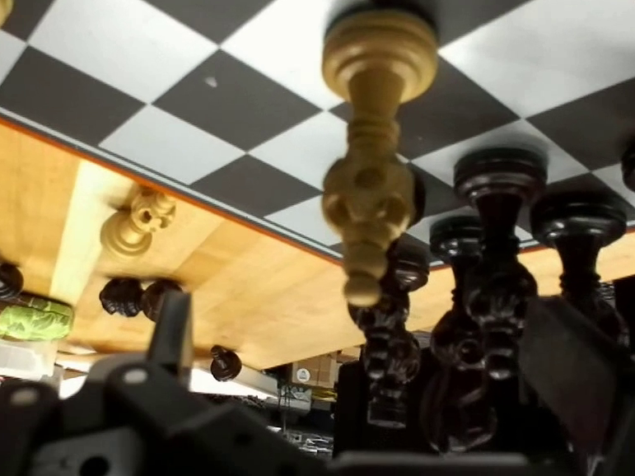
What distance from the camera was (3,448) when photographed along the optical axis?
8.7 centimetres

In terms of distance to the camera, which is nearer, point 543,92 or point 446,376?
point 543,92

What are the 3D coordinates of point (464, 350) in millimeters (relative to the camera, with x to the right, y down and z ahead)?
(54, 42, 234)

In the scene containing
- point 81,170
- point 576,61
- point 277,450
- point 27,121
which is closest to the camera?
point 277,450

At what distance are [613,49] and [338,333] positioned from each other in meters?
0.41

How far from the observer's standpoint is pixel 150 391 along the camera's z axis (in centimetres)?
10.5

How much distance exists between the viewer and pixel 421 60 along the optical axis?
146mm

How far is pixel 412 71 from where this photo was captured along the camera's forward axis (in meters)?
0.15

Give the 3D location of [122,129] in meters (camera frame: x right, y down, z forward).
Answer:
(-0.067, -0.038, 0.203)

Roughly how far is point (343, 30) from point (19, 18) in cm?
8.6

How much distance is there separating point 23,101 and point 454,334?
17.4cm

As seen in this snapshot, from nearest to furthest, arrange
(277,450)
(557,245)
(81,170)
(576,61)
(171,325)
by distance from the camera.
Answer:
(277,450), (171,325), (576,61), (557,245), (81,170)

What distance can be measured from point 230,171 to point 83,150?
5.6 cm

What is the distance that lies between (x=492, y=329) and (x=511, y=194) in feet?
0.14

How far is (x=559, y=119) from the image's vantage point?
0.593 feet

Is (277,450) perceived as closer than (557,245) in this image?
Yes

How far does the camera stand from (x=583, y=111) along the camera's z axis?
176 millimetres

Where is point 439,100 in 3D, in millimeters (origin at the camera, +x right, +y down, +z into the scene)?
(34, -39, 176)

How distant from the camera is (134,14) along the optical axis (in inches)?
5.92

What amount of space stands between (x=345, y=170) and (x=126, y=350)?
67.9cm

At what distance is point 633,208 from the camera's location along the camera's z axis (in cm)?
22.6

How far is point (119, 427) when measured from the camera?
0.10 meters

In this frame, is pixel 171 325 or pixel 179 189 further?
pixel 179 189
